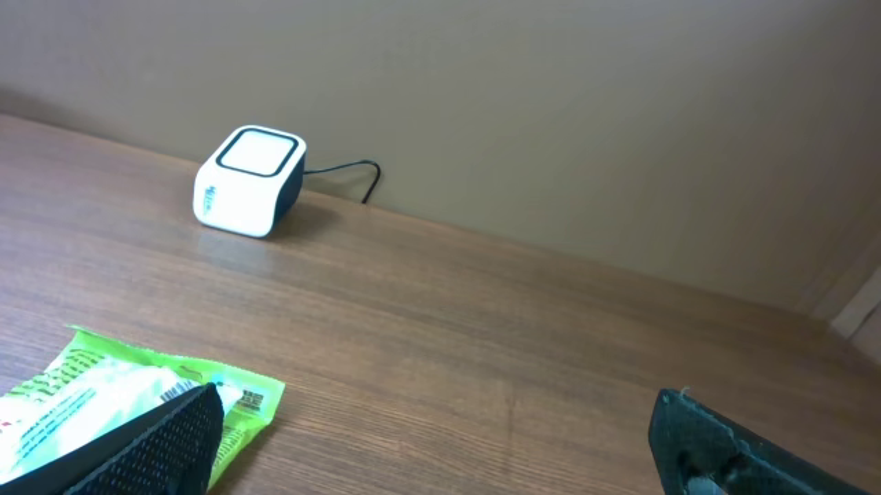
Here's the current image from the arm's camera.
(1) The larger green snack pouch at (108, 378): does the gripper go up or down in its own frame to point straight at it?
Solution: down
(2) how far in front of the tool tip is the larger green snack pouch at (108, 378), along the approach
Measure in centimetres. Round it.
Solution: 12
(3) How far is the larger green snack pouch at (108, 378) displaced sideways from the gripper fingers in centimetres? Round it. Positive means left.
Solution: +19
